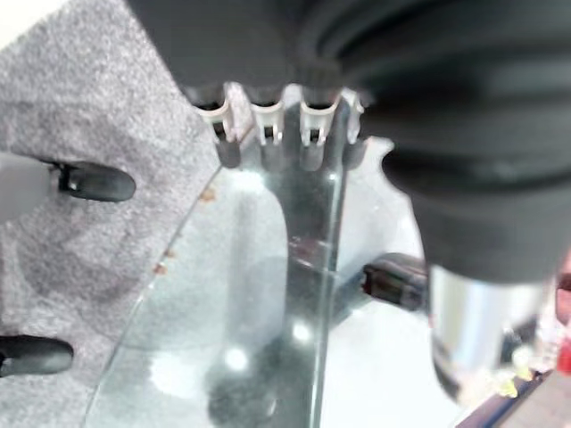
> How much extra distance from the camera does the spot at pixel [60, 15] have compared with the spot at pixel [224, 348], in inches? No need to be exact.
~7 inches
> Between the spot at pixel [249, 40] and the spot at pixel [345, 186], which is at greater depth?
The spot at pixel [345, 186]
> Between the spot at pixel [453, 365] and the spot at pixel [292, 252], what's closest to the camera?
The spot at pixel [453, 365]
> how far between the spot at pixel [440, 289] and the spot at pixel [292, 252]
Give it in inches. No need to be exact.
~12 inches
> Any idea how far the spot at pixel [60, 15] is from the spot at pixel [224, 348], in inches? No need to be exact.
~26 inches
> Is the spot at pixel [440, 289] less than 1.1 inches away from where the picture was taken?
No
